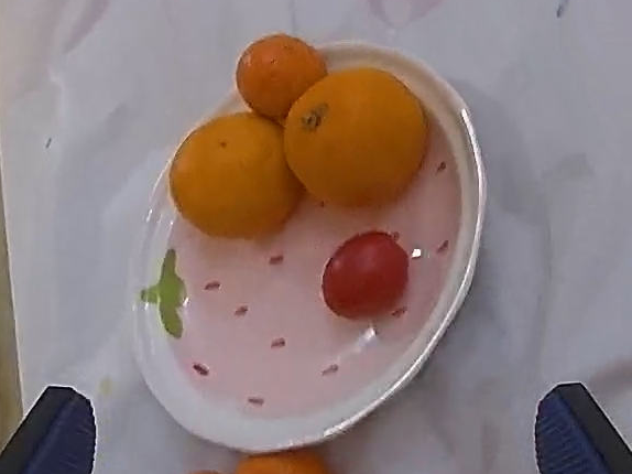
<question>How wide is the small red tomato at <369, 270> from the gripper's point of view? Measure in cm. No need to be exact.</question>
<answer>4 centimeters.</answer>
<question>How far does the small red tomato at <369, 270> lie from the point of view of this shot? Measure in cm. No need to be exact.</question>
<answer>27 centimeters.</answer>
